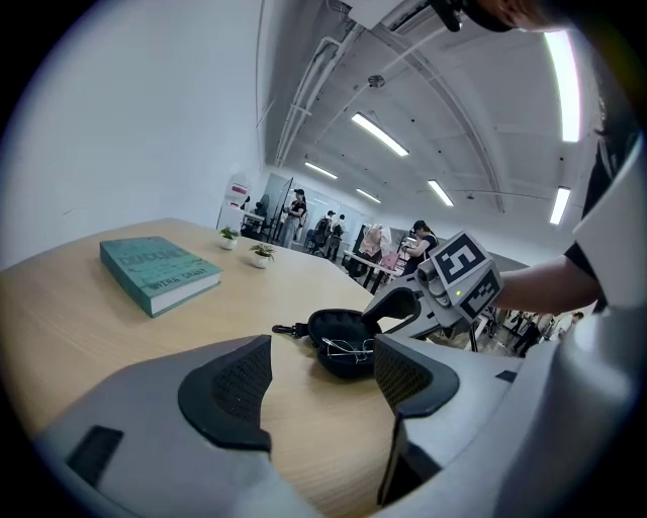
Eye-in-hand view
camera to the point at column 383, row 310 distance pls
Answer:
24.3 centimetres
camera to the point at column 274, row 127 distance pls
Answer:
325.7 centimetres
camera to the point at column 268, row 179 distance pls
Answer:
499.8 centimetres
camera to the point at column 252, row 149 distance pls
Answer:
221.5 centimetres
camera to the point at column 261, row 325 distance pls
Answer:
23.9 centimetres
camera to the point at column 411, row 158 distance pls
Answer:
338.2 centimetres
